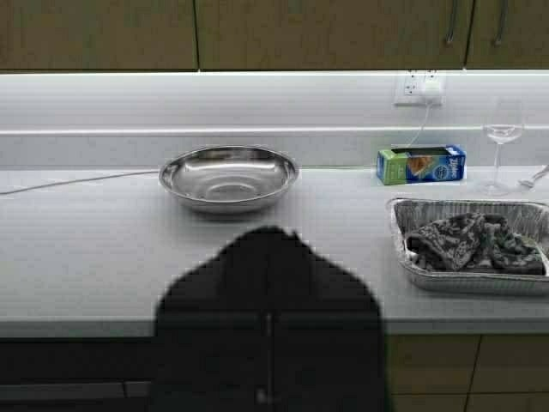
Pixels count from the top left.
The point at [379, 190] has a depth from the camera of 117.7 centimeters.
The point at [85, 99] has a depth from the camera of 120.4 centimeters.
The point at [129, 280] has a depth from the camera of 89.6 centimeters.
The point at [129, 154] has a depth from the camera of 125.7 centimeters.
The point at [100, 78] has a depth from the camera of 118.3 centimeters.
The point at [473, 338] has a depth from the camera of 84.8 centimeters.
